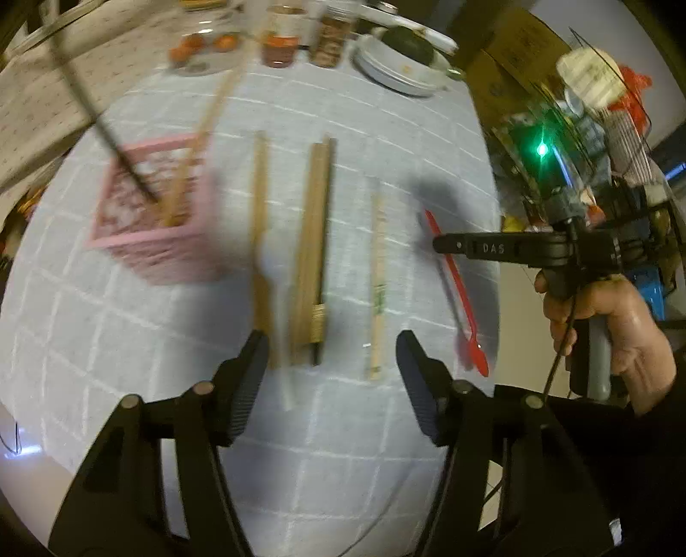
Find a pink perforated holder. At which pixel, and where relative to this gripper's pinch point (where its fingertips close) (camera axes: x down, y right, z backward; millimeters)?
(157, 210), offset (-79, -129, -31)

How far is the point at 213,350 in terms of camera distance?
195 millimetres

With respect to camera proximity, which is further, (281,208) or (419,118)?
(419,118)

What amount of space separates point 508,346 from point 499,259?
61.2 centimetres

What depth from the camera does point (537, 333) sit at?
2.082ft

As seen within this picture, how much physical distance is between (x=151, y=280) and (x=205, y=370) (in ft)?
0.283

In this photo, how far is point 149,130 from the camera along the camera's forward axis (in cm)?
23.4

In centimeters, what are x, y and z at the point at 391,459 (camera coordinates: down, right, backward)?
(18.1, 5.7, -19.9)

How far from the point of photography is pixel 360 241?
0.260 m

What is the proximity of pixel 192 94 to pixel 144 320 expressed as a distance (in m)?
0.297

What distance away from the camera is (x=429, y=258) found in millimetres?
277

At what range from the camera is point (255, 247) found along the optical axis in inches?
9.02

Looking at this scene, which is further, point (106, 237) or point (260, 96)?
point (260, 96)

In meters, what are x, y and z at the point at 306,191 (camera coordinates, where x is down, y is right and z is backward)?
(-0.080, -0.026, -0.261)

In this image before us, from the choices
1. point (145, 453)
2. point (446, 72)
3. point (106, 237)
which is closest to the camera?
point (145, 453)

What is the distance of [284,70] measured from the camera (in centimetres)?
32.1

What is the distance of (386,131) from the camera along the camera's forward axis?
0.326 metres

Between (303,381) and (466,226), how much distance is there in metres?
0.271
